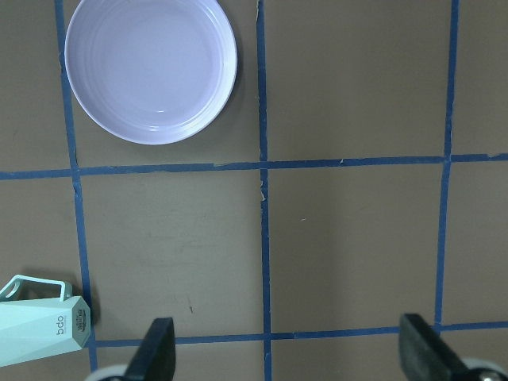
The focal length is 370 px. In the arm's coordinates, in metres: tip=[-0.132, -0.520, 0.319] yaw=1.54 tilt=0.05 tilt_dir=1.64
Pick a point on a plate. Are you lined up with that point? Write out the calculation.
Plate: pixel (151, 63)
Spot straight below the gripper: (256, 208)
Error right in the image ≈ -0.127 m
Error up in the image ≈ 0.184 m
Image right, in the arm's axes = (cos(yaw), sin(yaw)) = (cos(1.54), sin(1.54)) = (0.031, 1.000)
Image up, in the arm's axes = (-sin(yaw), cos(yaw)) = (-1.000, 0.031)
Move = error right · image right + error up · image up = -0.127 · (0.031, 1.000) + 0.184 · (-1.000, 0.031) = (-0.188, -0.121) m
Goal = tip + move = (-0.132, -0.520) + (-0.188, -0.121) = (-0.320, -0.641) m
Length of the move = √((-0.188)² + (-0.121)²) = 0.224 m
Lined up (within 0.02 m)? 0.224 ≥ 0.02, so no
